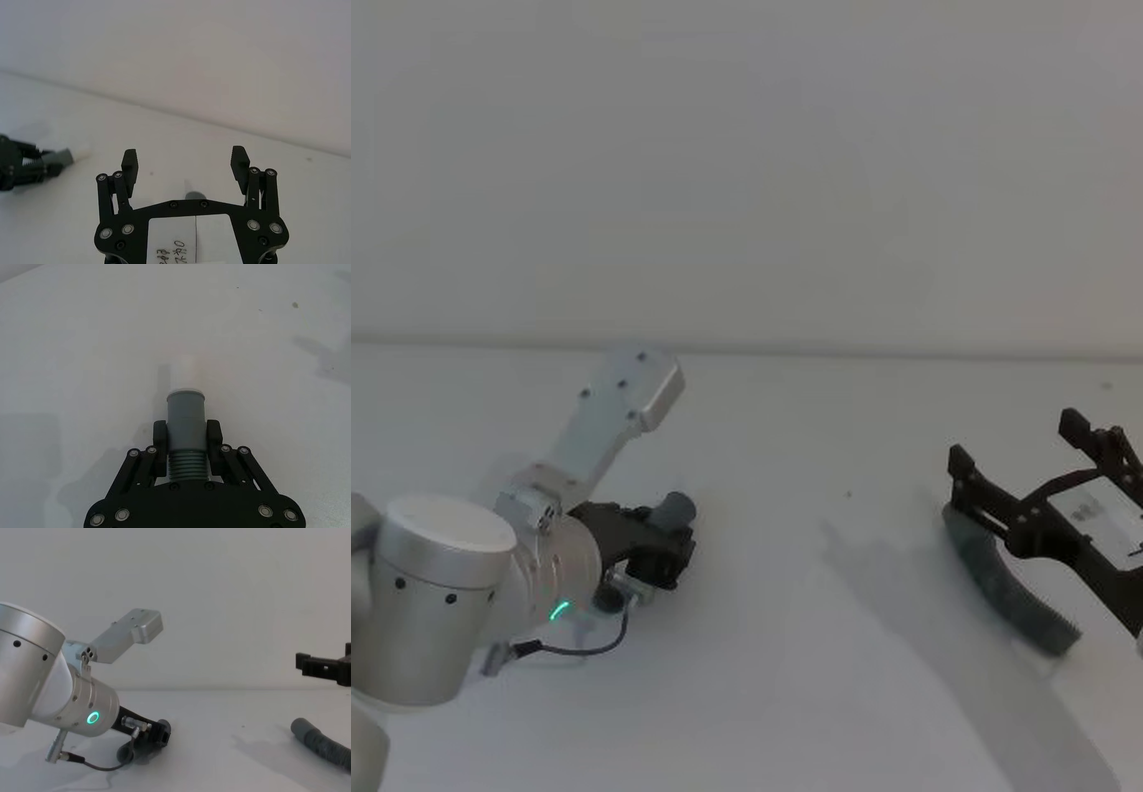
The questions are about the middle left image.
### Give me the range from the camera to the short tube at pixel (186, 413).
Approx. 0.173 m

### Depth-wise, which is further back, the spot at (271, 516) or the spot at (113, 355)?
The spot at (113, 355)

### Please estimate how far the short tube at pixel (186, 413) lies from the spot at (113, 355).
Approx. 0.102 m

